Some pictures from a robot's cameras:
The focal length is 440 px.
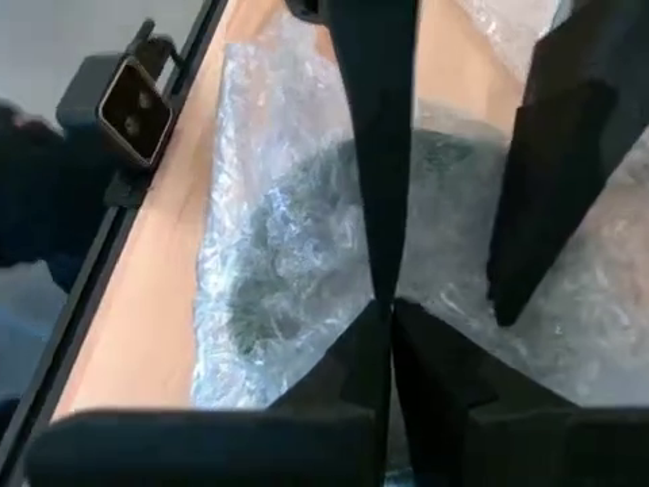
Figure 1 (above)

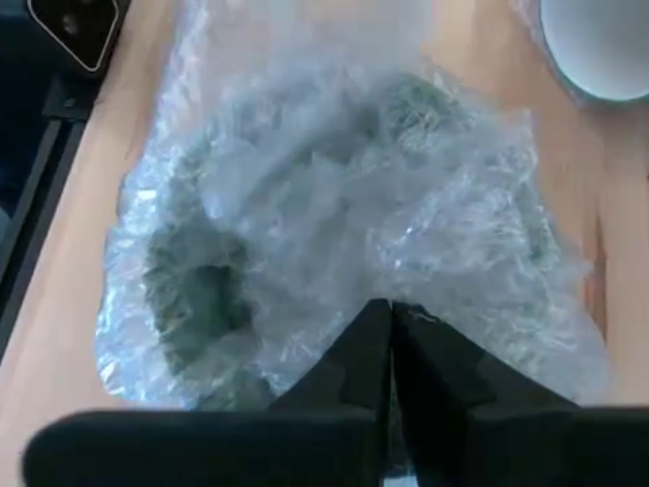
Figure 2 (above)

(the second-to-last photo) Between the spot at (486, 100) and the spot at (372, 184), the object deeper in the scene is the spot at (486, 100).
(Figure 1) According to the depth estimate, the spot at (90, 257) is 242 millimeters from the camera.
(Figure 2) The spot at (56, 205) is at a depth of 216 millimeters.
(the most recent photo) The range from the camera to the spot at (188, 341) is 109 millimeters.
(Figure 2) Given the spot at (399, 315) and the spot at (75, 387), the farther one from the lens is the spot at (75, 387).
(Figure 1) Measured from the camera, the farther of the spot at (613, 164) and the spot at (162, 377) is the spot at (162, 377).
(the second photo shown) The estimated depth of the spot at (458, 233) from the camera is 99 millimeters.
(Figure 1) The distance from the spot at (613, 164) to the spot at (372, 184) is 50 millimeters.
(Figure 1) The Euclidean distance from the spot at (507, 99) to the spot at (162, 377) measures 226 millimeters.
